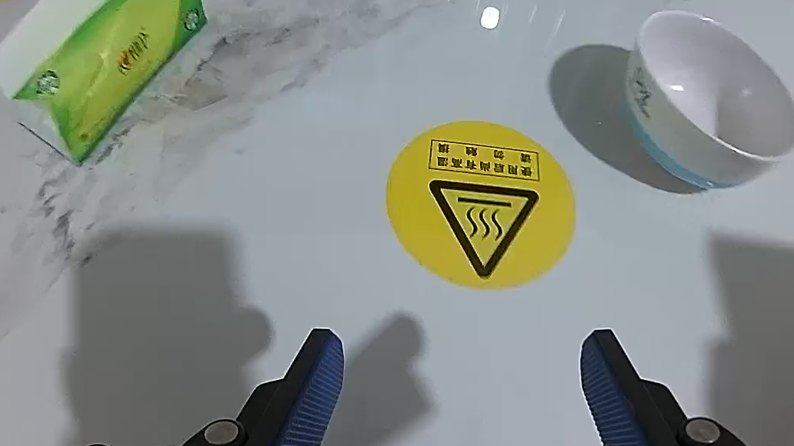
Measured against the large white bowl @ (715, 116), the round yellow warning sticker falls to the left in the image.
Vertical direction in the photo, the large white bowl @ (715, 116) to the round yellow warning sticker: down.
